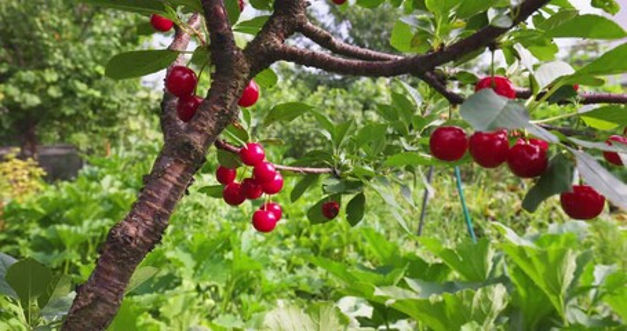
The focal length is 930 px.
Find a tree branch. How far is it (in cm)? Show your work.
Position in the image: (276, 166)
Endpoints: (214, 144), (336, 173)
Span in the image = √((336 − 214)² + (173 − 144)²) = 125 px
Real span ≈ 8.2 cm
Distance = focal length × real span / span in the image = 930 × 8.2 / 125 = 61.0 cm
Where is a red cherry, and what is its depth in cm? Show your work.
Position in the image: (582, 202)
Endpoints: (560, 200), (604, 204)
Span in the image = √((604 − 560)² + (204 − 200)²) = 44 px
Real span ≈ 2.3 cm
Distance = focal length × real span / span in the image = 930 × 2.3 / 44 = 48.6 cm
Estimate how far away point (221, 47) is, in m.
0.51
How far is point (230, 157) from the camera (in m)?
0.63
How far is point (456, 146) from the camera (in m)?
0.49
